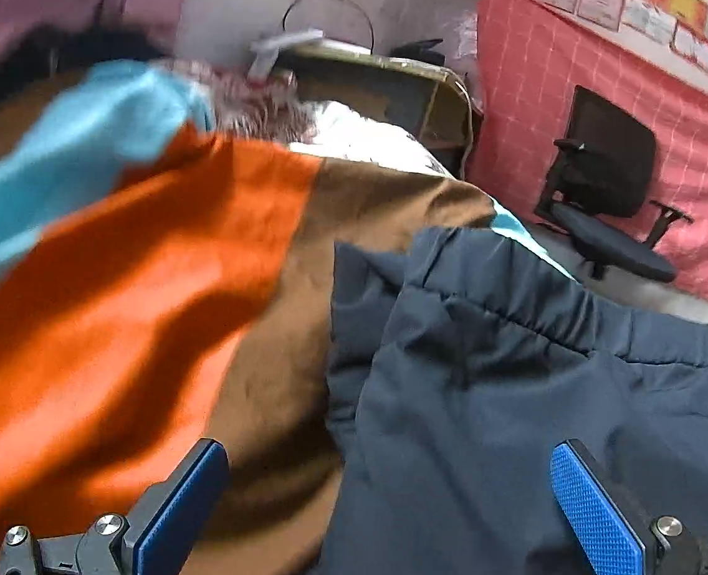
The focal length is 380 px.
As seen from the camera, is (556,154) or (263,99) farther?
(556,154)

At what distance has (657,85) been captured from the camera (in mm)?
1076

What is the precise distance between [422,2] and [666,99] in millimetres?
1109

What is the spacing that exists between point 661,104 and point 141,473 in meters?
1.91

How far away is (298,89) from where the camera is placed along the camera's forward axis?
65.7 cm

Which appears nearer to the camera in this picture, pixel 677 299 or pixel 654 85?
pixel 654 85

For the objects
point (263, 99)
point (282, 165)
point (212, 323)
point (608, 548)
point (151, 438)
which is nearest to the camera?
point (608, 548)

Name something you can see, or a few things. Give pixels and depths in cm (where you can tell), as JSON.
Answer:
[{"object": "striped bedspread", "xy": [121, 312], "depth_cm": 17.5}, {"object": "dark navy garment", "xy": [539, 412]}]

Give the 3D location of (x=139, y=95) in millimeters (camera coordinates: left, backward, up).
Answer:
(162, -229, 148)

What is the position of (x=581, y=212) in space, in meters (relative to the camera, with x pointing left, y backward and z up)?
(-0.775, -1.138, 0.280)

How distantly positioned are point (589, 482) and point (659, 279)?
127.6 centimetres

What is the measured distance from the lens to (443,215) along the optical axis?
327mm

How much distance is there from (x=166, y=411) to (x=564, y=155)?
1303 millimetres

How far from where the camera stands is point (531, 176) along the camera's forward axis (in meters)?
1.46

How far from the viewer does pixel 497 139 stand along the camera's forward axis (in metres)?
1.46

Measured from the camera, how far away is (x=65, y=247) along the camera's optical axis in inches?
6.68

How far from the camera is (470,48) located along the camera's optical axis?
1.34 metres

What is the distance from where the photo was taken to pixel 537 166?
143.5 centimetres
